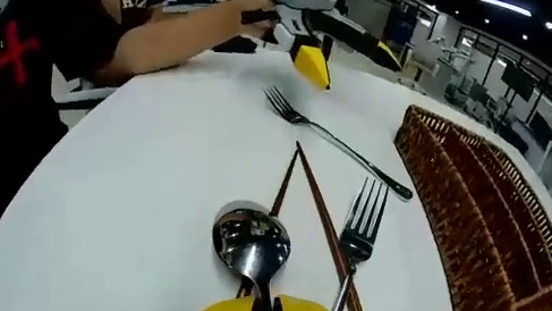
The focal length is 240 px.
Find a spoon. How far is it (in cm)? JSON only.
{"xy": [252, 242], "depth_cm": 13.2}
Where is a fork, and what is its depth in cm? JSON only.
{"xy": [362, 223], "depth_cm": 17.2}
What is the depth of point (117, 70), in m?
0.314
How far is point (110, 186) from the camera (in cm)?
16.0
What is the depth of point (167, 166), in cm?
18.5
